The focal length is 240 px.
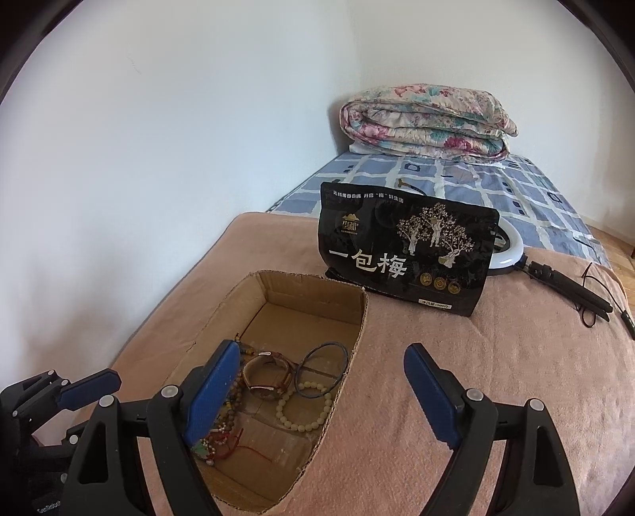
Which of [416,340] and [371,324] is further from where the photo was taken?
[371,324]

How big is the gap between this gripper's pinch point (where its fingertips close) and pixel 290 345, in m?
0.184

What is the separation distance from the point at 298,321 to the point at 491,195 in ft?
2.196

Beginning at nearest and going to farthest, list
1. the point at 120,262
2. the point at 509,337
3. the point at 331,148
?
the point at 509,337 → the point at 120,262 → the point at 331,148

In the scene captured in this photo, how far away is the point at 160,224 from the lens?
0.393 m

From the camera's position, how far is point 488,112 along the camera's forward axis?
1.896 feet

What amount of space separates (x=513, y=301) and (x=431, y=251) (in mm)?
173

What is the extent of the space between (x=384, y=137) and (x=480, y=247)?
815mm

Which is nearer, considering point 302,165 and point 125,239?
point 125,239

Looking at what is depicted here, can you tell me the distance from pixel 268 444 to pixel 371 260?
25.9 cm

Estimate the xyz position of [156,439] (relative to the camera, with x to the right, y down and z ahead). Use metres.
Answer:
(-0.047, 0.047, 0.046)

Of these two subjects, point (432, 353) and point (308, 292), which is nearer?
point (432, 353)

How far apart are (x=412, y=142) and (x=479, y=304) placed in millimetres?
802

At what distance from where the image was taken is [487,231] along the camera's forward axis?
228 millimetres

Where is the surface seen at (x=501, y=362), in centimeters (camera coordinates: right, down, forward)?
(22.5, 10.7, 22.7)

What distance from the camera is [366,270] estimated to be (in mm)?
331

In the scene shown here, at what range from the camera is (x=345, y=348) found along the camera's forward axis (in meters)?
0.285

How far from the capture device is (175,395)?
0.221 ft

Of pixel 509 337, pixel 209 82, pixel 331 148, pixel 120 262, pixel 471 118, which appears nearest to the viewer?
pixel 509 337

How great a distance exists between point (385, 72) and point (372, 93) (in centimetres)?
51.2

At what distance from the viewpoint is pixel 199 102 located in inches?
14.86

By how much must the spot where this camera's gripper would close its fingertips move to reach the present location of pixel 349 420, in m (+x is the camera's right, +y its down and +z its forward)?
(0.031, 0.115, 0.093)

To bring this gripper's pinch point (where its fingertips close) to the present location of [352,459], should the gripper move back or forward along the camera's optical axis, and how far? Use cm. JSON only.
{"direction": "forward", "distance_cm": 6.1}

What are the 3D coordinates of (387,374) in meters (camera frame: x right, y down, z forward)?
(0.077, 0.112, 0.256)

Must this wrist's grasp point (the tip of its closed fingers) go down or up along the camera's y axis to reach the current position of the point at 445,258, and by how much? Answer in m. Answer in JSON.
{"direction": "up", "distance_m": 0.058}

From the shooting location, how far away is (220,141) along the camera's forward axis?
18.49 inches

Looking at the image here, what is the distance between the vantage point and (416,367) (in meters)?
0.097
